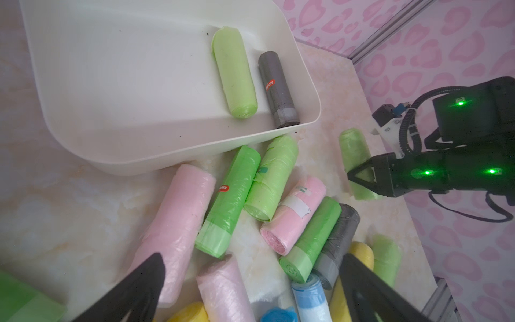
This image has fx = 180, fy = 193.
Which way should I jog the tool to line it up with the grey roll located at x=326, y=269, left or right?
right
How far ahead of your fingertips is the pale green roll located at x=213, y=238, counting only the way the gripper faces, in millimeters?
90
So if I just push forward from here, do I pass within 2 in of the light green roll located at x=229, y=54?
No.
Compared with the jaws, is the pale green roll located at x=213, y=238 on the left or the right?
left
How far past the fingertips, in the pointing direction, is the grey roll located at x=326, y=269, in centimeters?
11.5
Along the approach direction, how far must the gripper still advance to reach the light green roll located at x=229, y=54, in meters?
0.278
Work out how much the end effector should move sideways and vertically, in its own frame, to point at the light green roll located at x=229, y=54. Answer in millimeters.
36 to the left and 100 up
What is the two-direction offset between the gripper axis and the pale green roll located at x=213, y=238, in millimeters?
45 to the left and 87 down
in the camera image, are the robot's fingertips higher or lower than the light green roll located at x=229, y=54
Lower.
